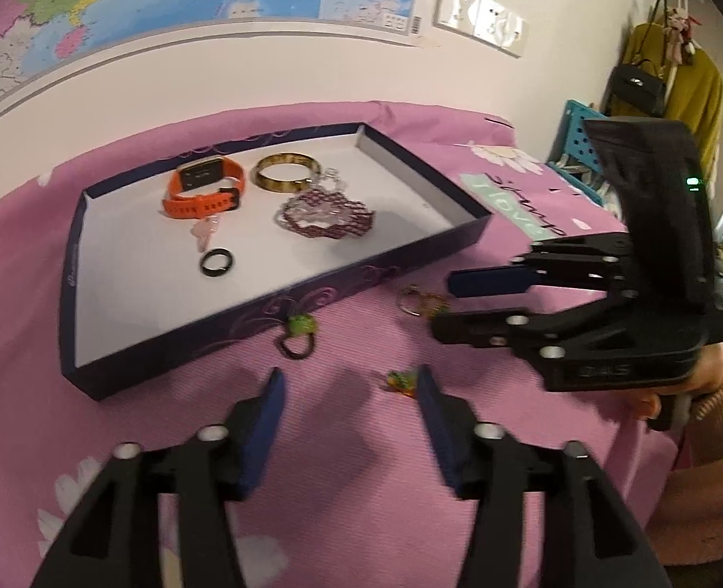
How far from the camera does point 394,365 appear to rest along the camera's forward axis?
0.160m

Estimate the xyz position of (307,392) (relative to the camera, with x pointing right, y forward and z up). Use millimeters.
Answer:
(-26, 142, -47)

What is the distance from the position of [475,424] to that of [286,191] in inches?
8.81

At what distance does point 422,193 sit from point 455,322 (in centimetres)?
16.6

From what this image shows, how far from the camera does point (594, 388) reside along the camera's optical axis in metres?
0.090

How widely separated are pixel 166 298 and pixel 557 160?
101.5 centimetres

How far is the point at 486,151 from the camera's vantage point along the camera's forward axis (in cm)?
42.7

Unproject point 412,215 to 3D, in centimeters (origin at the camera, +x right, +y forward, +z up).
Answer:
(4.3, 25.3, 6.6)

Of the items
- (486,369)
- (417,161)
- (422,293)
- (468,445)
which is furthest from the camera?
(417,161)

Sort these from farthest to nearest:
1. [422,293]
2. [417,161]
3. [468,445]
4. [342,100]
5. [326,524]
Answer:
[342,100]
[417,161]
[422,293]
[326,524]
[468,445]

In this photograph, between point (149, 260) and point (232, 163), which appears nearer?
point (149, 260)

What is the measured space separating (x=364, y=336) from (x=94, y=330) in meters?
0.163

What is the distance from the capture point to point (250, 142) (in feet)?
0.819

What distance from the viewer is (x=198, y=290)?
165 millimetres

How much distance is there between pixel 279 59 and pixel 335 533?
40.8 cm

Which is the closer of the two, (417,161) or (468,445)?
(468,445)

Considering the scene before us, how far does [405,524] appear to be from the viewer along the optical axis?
0.106 m

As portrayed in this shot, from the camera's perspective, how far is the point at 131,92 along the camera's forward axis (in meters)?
0.196

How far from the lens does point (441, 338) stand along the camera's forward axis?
15.9 centimetres

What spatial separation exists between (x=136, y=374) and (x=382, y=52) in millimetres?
436

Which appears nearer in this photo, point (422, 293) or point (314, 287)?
point (314, 287)

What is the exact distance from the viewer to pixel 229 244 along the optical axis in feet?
0.634

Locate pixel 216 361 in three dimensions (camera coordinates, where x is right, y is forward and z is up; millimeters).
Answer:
(-74, 143, -34)
